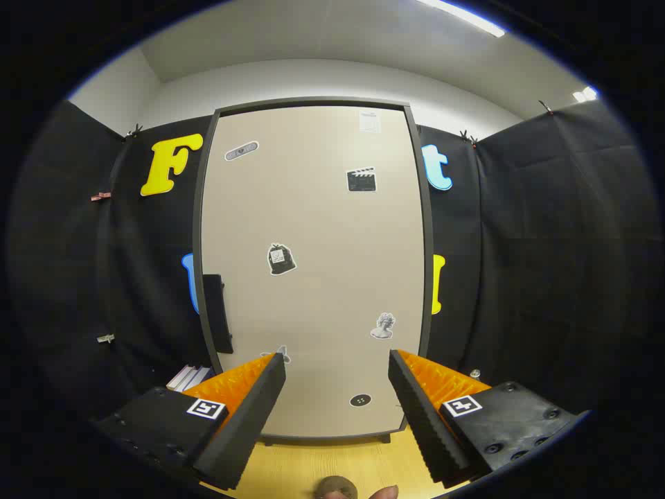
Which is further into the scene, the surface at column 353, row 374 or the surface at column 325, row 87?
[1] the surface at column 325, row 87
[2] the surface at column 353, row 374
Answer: 1
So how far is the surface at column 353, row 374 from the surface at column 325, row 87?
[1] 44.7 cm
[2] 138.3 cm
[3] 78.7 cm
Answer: 2
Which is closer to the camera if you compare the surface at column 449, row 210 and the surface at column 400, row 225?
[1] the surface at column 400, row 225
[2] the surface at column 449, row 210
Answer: 1
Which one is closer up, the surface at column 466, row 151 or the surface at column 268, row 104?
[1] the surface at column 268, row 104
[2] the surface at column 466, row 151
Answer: 1
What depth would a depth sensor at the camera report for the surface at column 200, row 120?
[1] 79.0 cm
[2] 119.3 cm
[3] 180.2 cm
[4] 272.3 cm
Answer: 1
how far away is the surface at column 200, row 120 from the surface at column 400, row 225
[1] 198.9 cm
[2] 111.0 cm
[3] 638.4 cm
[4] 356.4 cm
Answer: 2
